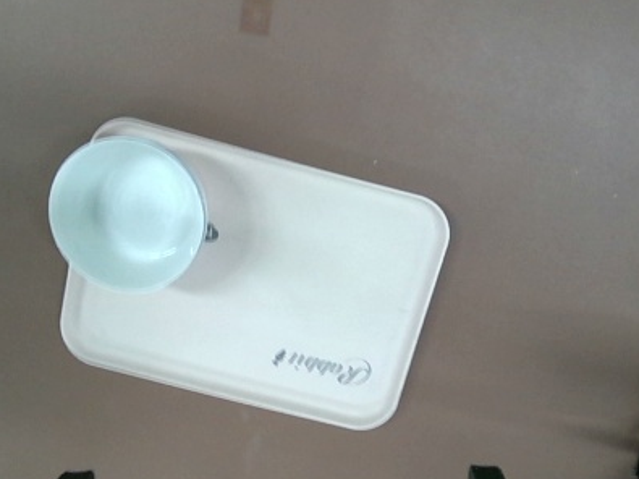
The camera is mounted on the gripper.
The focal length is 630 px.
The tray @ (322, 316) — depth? ~55.2 centimeters.
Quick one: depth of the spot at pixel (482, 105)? ~50.5 centimeters.
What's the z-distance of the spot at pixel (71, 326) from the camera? ~56.2 centimeters.
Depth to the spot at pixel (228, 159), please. ~52.3 centimeters.
